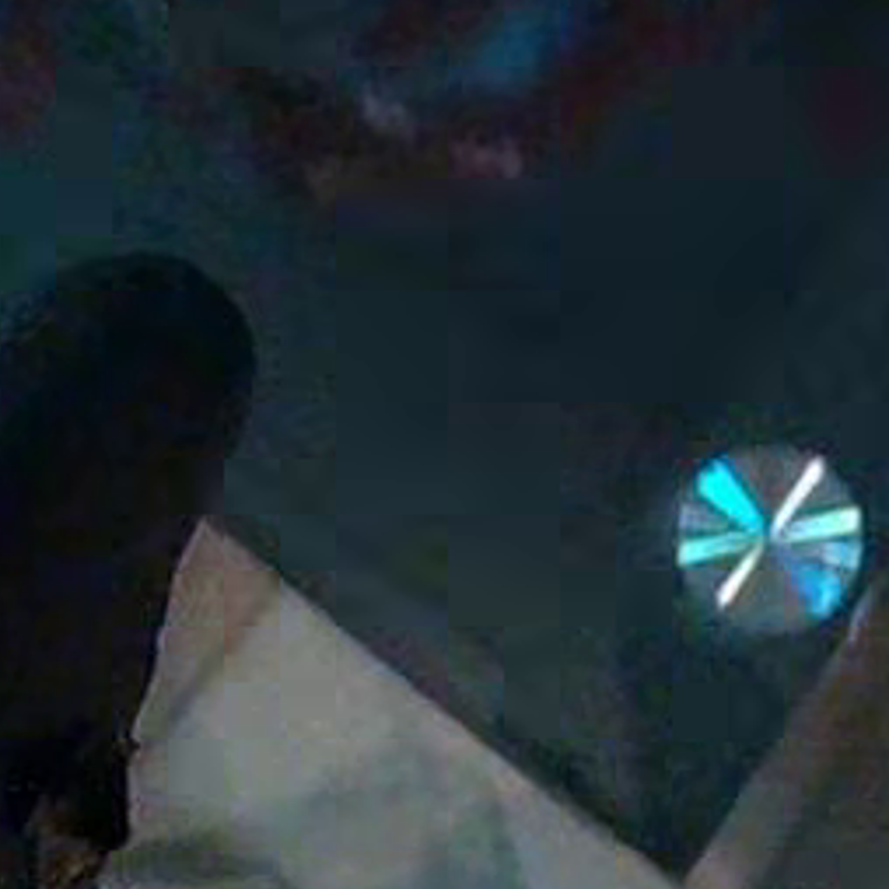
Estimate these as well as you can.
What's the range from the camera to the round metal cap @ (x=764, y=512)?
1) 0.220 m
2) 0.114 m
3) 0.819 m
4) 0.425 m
1

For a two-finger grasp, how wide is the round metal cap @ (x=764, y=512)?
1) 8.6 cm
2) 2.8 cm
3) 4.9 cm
2

